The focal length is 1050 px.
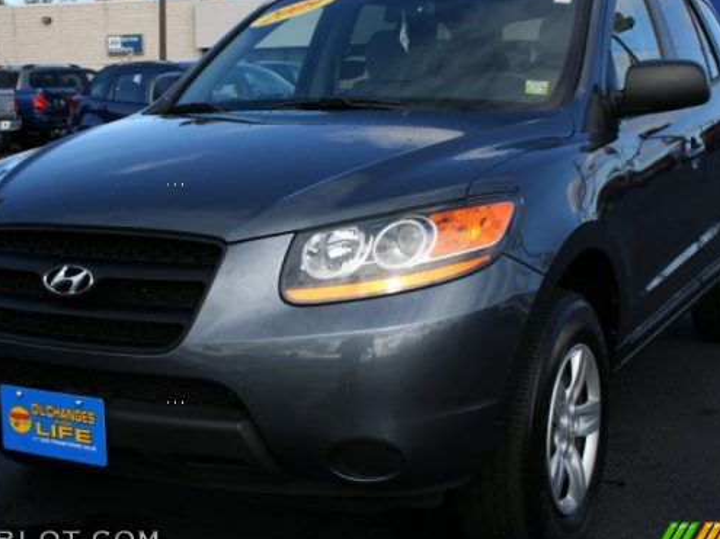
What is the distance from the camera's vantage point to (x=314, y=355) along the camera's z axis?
8.04 ft

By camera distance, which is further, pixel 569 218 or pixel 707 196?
pixel 707 196

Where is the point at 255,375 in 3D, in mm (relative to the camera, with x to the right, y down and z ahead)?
(-247, 251, 2476)

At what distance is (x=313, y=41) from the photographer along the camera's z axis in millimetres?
4383

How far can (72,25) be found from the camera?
4663 centimetres

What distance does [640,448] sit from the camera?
13.1 feet

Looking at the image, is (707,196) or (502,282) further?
(707,196)

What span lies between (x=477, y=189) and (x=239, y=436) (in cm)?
87

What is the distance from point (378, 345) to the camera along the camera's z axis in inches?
96.2

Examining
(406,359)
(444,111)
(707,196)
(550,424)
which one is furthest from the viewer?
(707,196)

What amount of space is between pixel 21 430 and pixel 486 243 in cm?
132

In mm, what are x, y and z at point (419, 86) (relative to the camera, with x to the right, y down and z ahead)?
(209, -642, 3658)

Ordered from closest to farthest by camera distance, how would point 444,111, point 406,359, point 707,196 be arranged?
point 406,359, point 444,111, point 707,196

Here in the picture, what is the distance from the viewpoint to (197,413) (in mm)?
2551

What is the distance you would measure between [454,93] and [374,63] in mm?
453

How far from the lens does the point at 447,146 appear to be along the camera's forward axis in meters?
2.97

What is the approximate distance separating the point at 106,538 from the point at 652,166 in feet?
7.32

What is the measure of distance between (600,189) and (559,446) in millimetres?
798

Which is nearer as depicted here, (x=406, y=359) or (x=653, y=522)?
(x=406, y=359)

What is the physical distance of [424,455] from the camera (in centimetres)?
251

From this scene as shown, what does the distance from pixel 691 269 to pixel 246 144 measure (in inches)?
84.6

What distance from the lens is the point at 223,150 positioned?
10.2ft

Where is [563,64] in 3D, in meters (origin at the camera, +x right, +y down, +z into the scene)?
(0.69, -0.70, 3.56)
